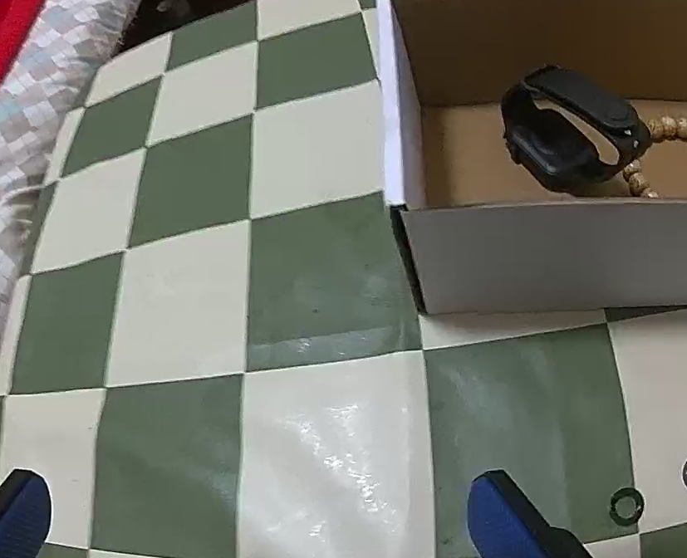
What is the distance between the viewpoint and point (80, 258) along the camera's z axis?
10.64 inches

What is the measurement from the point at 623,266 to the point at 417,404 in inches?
3.56

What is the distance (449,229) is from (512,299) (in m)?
0.052

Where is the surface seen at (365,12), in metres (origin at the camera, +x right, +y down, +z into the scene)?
(0.021, -0.180, 0.312)

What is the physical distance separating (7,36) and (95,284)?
1.348 ft

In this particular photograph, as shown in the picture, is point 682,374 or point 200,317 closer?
point 682,374

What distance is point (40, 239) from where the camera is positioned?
0.291 metres

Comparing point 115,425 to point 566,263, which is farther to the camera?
point 115,425

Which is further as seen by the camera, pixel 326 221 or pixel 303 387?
pixel 326 221

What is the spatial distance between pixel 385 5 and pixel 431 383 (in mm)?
153

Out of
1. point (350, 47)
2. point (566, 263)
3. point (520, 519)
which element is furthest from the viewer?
point (350, 47)

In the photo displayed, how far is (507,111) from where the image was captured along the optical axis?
0.719ft

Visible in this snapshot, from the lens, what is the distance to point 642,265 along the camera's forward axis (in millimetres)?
153

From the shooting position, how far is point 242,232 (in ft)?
0.807

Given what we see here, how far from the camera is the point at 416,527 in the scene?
163 millimetres

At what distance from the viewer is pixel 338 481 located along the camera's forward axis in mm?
178

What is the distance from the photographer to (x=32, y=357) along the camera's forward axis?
0.801ft

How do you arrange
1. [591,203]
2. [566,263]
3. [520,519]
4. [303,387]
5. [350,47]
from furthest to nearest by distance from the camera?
[350,47]
[303,387]
[566,263]
[591,203]
[520,519]

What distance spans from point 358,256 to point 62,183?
0.747ft

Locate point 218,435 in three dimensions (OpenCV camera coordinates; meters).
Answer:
(-0.051, 0.064, 0.198)

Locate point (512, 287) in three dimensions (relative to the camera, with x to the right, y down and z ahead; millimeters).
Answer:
(60, 2, 175)

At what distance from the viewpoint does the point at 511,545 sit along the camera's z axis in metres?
0.088

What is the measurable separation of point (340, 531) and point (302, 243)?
127 millimetres
